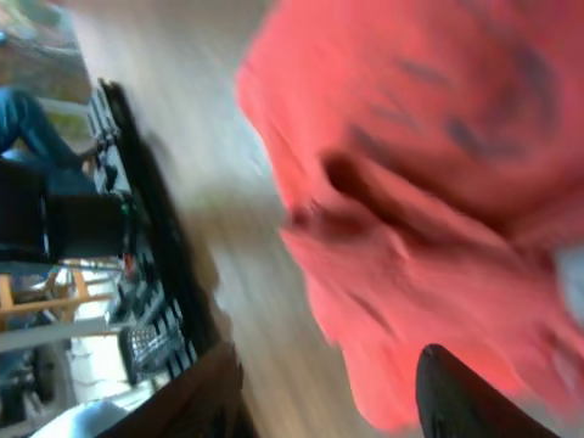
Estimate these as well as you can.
What's the camera depth reading for the spot at 540,187?
Answer:
131 millimeters
What's the camera depth reading for the spot at 144,240?
Answer:
376 millimeters
What's the camera depth reading for the spot at 201,376?
Answer:
74 millimeters
What's the camera depth reading for the spot at 394,153?
Answer:
171 millimeters
